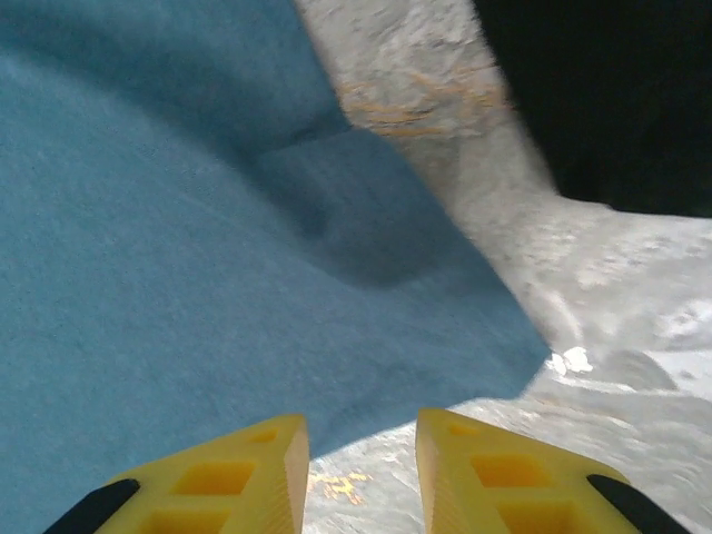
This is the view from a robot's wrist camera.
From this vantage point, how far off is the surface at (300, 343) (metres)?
roughly 0.16 metres
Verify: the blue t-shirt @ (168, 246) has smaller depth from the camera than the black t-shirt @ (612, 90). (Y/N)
N
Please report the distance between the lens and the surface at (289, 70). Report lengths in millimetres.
roughly 134 millimetres
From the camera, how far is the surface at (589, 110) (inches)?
roughly 5 inches
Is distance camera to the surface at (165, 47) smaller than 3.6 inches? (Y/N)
N
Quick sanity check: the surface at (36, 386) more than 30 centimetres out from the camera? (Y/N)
N
